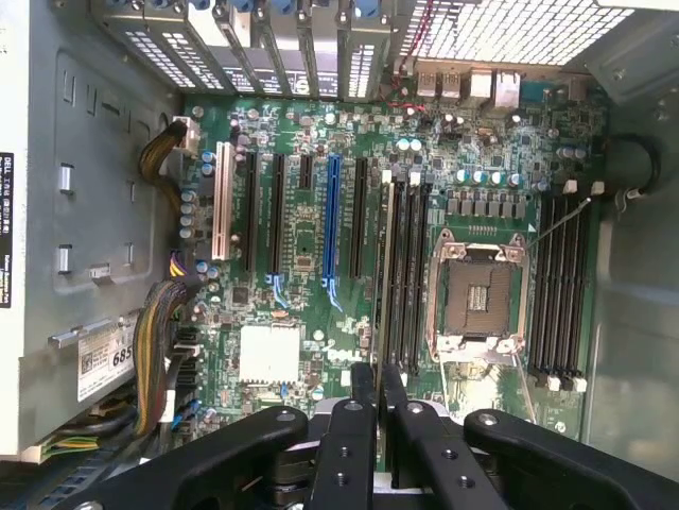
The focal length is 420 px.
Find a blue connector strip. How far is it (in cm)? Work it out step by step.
Location: (329, 284)
Edge pixels: (332, 155), (332, 303)
Span in pixels = 303 - 155 = 148 px
Actual span: about 10.8 cm
Depth = focal length * actual span / span in pixels = 420 * 10.8 / 148 = 30.6 cm
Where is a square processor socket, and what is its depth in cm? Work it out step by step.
Location: (480, 284)
Edge pixels: (476, 335), (480, 260)
Span in pixels = sqrt((480 - 476)^2 + (335 - 260)^2) = 75 px
Actual span: about 5.8 cm
Depth = focal length * actual span / span in pixels = 420 * 5.8 / 75 = 32.5 cm
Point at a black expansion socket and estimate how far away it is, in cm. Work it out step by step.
Location: (362, 162)
Edge pixels: (355, 278), (362, 158)
Span in pixels = sqrt((362 - 355)^2 + (278 - 158)^2) = 120 px
Actual span: about 8.9 cm
Depth = focal length * actual span / span in pixels = 420 * 8.9 / 120 = 31.1 cm
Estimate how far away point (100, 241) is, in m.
0.227
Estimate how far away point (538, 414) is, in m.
0.325
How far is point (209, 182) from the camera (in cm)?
31.0
